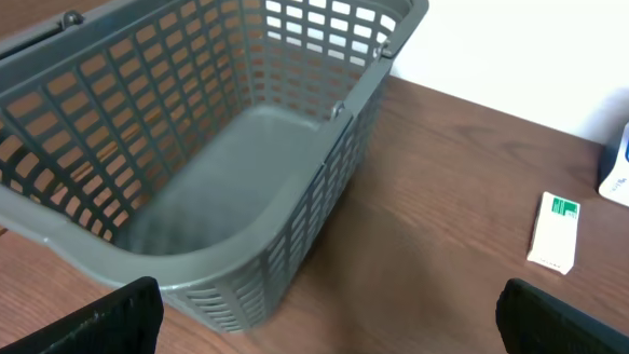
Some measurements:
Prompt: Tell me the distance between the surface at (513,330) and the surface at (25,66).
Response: ~39.8 centimeters

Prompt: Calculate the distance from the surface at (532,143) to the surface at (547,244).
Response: ~24.1 centimeters

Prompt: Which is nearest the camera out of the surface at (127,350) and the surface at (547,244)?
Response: the surface at (127,350)

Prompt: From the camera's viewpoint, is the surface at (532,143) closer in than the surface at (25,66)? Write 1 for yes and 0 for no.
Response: 0

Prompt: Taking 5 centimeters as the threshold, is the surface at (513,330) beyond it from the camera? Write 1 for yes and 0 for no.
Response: 1

